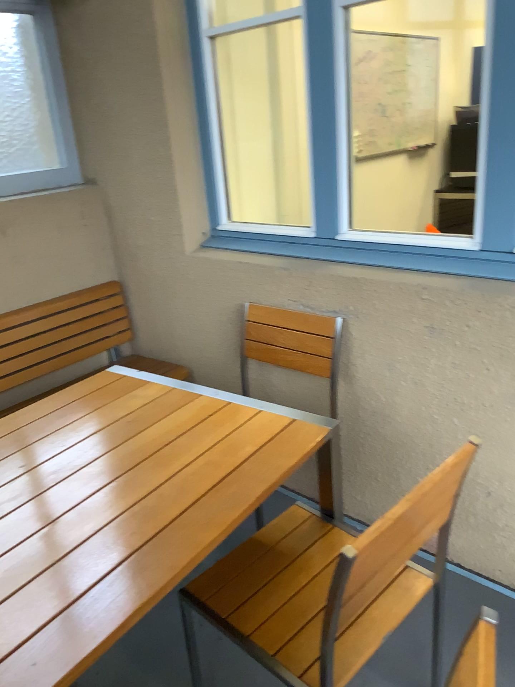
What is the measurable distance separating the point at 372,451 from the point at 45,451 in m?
1.16

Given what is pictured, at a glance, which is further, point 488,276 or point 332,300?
point 332,300

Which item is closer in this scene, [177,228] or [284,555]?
[284,555]

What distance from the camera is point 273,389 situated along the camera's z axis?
2312 mm

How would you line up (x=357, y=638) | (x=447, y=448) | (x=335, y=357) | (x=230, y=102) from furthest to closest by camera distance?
(x=230, y=102), (x=335, y=357), (x=447, y=448), (x=357, y=638)

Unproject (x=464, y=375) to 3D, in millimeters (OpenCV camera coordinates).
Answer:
(639, 122, 1752)

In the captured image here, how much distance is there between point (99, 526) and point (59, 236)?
1744mm

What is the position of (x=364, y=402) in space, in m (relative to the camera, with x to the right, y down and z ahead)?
(0.39, 0.24, 2.04)

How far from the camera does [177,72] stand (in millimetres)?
2254

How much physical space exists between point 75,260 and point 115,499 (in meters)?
1.66

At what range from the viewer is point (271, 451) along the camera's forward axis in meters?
1.40

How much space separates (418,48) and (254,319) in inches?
106

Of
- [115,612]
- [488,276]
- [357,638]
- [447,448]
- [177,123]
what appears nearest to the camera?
[115,612]

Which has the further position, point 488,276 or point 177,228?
point 177,228

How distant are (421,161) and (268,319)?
2.51 metres

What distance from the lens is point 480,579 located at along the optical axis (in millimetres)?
1419

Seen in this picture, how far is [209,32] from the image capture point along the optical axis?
7.37 ft

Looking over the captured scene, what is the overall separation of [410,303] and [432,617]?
2.94ft

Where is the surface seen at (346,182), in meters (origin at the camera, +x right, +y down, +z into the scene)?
(0.32, -0.55, 2.03)

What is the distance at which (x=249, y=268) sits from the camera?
2244 mm

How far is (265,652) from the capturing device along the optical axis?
1.19 m

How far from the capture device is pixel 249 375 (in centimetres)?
236

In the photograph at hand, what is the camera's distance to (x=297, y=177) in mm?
3123
